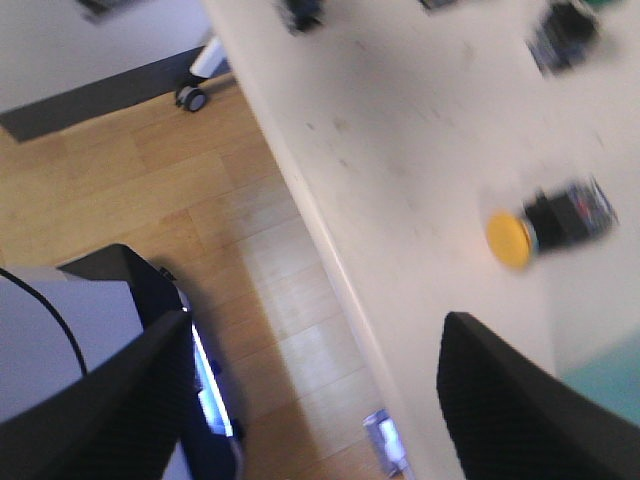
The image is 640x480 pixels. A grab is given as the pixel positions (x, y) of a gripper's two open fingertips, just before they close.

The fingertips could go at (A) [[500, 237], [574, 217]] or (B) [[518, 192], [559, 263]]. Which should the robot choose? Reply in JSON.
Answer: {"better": "B", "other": "too_narrow"}

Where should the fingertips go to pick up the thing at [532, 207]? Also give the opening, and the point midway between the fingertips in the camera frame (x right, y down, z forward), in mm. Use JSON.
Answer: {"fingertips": [[520, 178], [560, 275]], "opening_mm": 75, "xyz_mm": [158, -2, 350]}

